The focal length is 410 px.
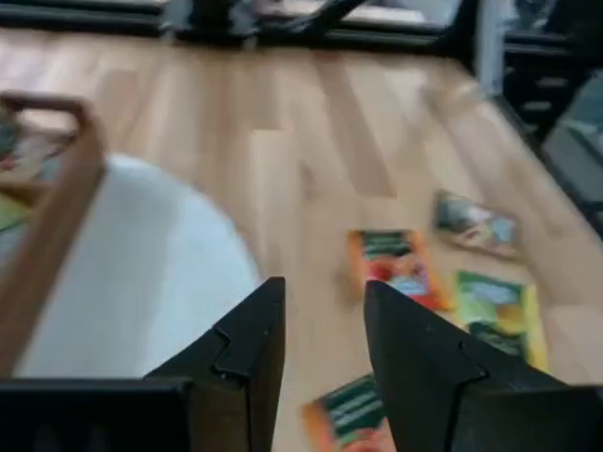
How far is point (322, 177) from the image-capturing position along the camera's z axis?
389mm

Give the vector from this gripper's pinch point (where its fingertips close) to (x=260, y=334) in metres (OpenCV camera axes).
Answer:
(-0.016, -0.001, -0.037)

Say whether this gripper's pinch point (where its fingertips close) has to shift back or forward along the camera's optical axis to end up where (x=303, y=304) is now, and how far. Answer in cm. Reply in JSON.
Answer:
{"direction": "forward", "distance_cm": 18.0}

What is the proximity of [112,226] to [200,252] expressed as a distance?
0.240 ft

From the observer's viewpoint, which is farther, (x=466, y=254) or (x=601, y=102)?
(x=601, y=102)

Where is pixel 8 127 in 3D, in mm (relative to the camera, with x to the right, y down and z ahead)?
(-209, -70, 284)

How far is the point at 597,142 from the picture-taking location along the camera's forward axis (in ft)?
7.09

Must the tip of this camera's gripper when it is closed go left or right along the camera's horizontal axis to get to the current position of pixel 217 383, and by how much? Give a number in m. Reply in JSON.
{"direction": "left", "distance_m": 0.020}

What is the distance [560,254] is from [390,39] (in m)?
0.39

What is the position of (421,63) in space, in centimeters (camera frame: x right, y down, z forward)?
(17.4, -23.6, 59.2)

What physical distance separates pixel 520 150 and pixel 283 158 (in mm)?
277

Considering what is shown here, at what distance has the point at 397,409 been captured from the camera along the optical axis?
0.08 metres

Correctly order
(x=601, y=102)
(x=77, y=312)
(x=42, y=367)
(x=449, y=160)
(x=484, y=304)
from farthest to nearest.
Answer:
(x=601, y=102), (x=449, y=160), (x=484, y=304), (x=77, y=312), (x=42, y=367)

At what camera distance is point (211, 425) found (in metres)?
0.04

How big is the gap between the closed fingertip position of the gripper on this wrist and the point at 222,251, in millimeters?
212

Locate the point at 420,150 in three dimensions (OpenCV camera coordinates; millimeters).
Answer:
(128, -82, 441)

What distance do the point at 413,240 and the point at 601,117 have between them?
2524 mm

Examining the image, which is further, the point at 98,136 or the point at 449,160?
the point at 449,160

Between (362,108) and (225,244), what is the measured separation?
26.3cm

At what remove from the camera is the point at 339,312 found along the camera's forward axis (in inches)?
11.39

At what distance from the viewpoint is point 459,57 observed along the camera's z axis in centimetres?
61.3

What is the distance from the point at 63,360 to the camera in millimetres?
239

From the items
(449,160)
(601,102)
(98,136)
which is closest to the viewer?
(98,136)

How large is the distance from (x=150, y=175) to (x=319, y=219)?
154mm

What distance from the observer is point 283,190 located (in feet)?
1.21

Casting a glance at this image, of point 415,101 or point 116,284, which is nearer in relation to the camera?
point 116,284

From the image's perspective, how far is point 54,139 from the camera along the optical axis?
30.7 cm
